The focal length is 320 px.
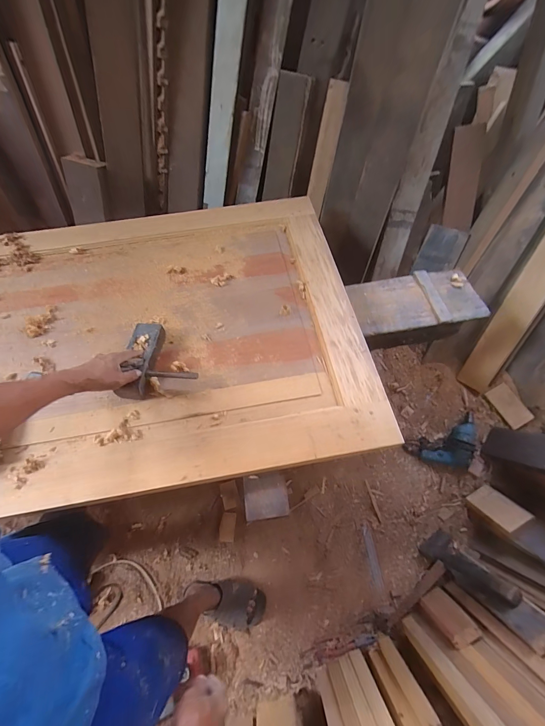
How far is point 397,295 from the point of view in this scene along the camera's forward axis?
2.971 feet

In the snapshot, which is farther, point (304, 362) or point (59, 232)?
point (59, 232)

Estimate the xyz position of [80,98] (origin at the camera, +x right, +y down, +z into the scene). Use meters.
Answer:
(-0.532, -0.734, 0.886)

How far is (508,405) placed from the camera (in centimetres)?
124.6

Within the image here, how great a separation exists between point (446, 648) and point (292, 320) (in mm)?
952

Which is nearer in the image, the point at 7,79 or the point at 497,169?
the point at 7,79

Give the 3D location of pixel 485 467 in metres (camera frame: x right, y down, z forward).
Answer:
(0.775, 0.380, 1.163)

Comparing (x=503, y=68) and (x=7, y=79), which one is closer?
(x=7, y=79)

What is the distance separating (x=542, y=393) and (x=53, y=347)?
1606 millimetres

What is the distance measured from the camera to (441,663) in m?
0.821

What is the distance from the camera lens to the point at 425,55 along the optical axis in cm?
86.3

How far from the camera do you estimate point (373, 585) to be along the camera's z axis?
1059 mm

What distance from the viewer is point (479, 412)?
1258mm

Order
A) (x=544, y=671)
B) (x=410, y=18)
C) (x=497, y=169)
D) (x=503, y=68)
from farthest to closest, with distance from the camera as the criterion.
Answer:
(x=503, y=68) > (x=497, y=169) > (x=410, y=18) > (x=544, y=671)

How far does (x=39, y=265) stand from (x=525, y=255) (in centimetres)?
154.6

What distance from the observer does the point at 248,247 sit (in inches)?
37.15

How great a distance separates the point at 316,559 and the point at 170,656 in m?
0.616

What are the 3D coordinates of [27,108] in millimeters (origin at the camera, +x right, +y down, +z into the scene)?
(-712, -740, 929)

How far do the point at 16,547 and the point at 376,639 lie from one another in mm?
1024

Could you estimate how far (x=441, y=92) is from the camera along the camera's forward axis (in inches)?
36.14

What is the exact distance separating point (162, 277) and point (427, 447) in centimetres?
110.5

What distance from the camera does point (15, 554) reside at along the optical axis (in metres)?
0.521

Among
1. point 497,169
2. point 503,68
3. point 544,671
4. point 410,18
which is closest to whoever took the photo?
point 544,671
